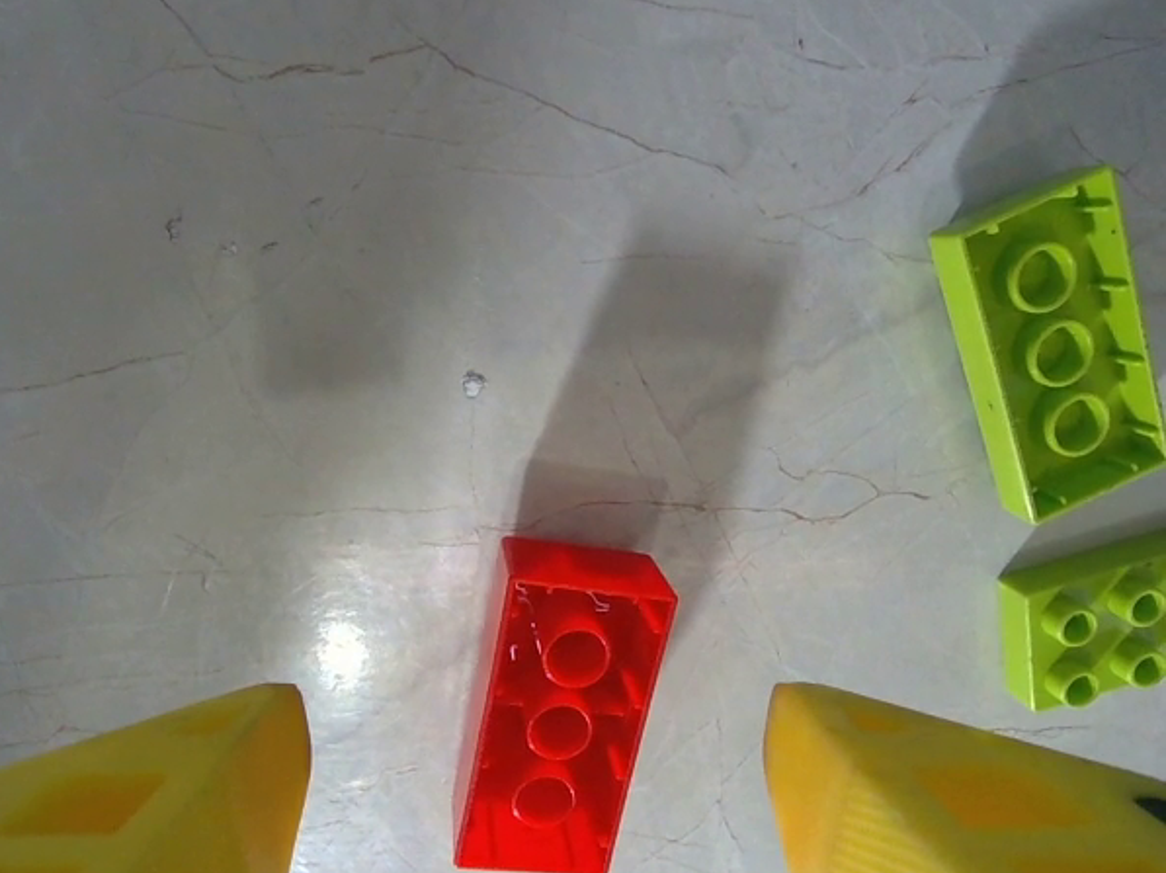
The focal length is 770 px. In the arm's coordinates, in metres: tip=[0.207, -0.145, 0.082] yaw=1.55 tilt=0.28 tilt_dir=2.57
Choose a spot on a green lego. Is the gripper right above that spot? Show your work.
Green lego: at (1038, 286)
Going straight down, the gripper lands at: (493, 567)
Gap right in the picture ≈ 0.107 m
Gap up in the picture ≈ 0.049 m
Picture right, in the arm's axes = (cos(yaw), sin(yaw)) = (cos(1.55), sin(1.55)) = (0.021, 1.000)
Picture up, in the arm's axes = (-sin(yaw), cos(yaw)) = (-1.000, 0.021)
Move = gap right * picture right + gap up * picture up = 0.107 * (0.021, 1.000) + 0.049 * (-1.000, 0.021) = (-0.047, 0.108) m
Goal = tip + move = (0.207, -0.145) + (-0.047, 0.108) = (0.160, -0.037) m
Length of the move = sqrt((-0.047)^2 + 0.108^2) = 0.118 m
Lined up (within 0.02 m)? 0.118 >= 0.02, so no
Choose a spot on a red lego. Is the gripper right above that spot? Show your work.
Red lego: at (583, 629)
Going straight down, the gripper lands at: (493, 567)
Gap right in the picture ≈ 0.015 m
Gap up in the picture ≈ -0.012 m
Picture right, in the arm's axes = (cos(yaw), sin(yaw)) = (cos(1.55), sin(1.55)) = (0.021, 1.000)
Picture up, in the arm's axes = (-sin(yaw), cos(yaw)) = (-1.000, 0.021)
Move = gap right * picture right + gap up * picture up = 0.015 * (0.021, 1.000) + (-0.012) * (-1.000, 0.021) = (0.012, 0.015) m
Goal = tip + move = (0.207, -0.145) + (0.012, 0.015) = (0.219, -0.130) m
Length of the move = sqrt(0.012^2 + 0.015^2) = 0.019 m
Lined up (within 0.02 m)? 0.019 < 0.02, so yes
